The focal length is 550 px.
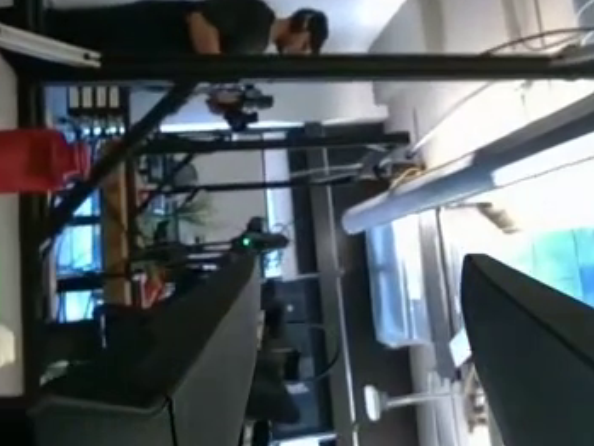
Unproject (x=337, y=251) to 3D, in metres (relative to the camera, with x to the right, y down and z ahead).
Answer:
(0.318, 0.209, 4.248)

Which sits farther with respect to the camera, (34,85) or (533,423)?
(34,85)

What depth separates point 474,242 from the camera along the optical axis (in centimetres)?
337.5

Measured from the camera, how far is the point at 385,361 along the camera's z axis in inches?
168.21

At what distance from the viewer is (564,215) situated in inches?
104.49

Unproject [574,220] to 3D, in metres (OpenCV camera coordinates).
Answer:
(1.336, -0.013, 2.586)

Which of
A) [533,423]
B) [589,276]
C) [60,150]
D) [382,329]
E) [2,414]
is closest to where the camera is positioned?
[2,414]

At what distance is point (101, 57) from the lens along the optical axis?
0.744m

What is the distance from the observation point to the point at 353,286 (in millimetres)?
4265

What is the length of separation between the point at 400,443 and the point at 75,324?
3.958 metres

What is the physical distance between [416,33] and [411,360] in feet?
7.986

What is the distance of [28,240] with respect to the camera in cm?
71.4

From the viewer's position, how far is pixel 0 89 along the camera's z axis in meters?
0.670

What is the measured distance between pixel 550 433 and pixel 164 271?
6.373 ft

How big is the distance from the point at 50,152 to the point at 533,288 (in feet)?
1.403

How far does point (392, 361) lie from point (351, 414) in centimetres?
49.6

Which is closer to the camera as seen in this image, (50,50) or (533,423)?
(533,423)

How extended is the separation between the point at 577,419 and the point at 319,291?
165.06 inches

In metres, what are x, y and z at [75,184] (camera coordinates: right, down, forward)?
(-0.291, -0.052, 0.737)

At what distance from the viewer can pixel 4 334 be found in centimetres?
55.8

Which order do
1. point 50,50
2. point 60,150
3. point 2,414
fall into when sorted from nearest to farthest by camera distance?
1. point 2,414
2. point 60,150
3. point 50,50

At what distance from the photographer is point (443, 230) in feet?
11.282
